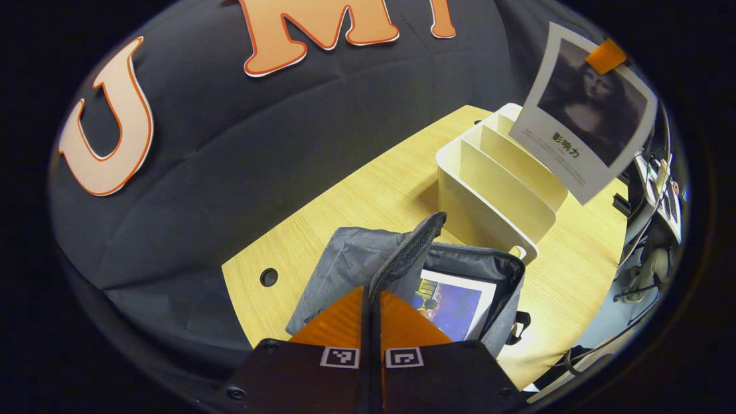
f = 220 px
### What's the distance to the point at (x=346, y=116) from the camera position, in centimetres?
46 centimetres.

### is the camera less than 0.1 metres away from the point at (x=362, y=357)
yes

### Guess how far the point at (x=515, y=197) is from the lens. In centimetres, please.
Its depth is about 32 centimetres.

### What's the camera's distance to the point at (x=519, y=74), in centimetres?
That's 58 centimetres.

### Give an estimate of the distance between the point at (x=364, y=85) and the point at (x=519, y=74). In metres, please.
I get 0.78 metres.

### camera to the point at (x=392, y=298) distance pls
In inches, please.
Its depth is about 5 inches.

